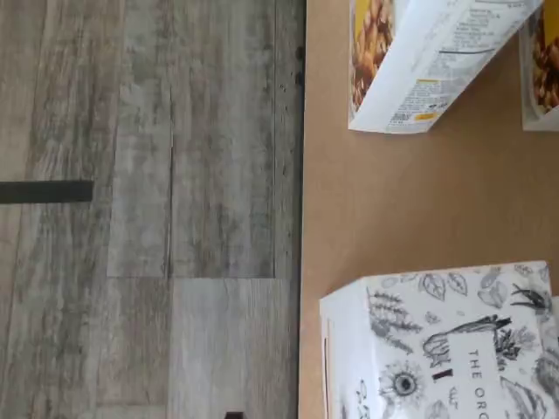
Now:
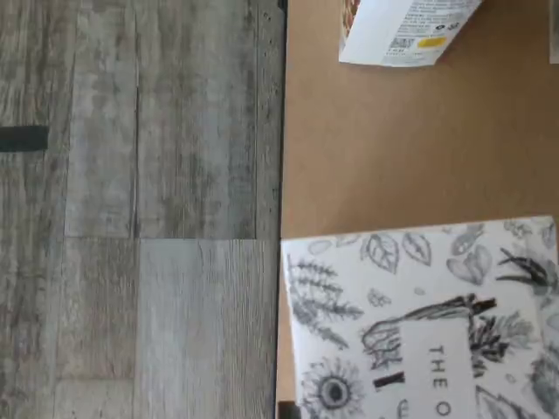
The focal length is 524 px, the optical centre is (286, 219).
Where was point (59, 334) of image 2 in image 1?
[100, 364]
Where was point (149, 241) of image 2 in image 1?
[181, 280]
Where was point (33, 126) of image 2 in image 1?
[80, 180]
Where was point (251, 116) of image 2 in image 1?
[269, 172]
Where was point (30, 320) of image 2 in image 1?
[74, 352]
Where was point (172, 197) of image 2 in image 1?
[201, 242]
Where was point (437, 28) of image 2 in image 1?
[430, 106]
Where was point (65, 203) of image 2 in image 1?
[107, 248]
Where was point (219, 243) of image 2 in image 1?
[242, 282]
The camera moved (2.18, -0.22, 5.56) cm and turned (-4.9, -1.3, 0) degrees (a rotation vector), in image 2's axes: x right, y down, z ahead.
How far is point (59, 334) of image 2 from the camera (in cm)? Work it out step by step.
In image 1: (100, 364)
Lens distortion: small
With the camera's turn undone = (100, 364) rotated by (4.9, 1.3, 0) degrees = (117, 316)
Parallax in x = 117 - 59 = 58 px
Pixels from centre = 117 - 286 = -169 px
Depth = (focal length × move right - pixels from centre × move ahead) / parallax = (524 × 2.18 - (-169) × 5.56) / 58 = (1142.32 - (-939.64)) / 58 = 2081.96 / 58 = 35.9 cm
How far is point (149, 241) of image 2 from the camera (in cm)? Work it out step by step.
In image 1: (181, 280)
Lens distortion: small
With the camera's turn undone = (181, 280) rotated by (4.9, 1.3, 0) degrees = (194, 235)
Parallax in x = 194 - 149 = 45 px
Pixels from centre = 194 - 286 = -92 px
Depth = (focal length × move right - pixels from centre × move ahead) / parallax = (524 × 2.18 - (-92) × 5.56) / 45 = (1142.32 - (-511.52)) / 45 = 1653.84 / 45 = 36.8 cm
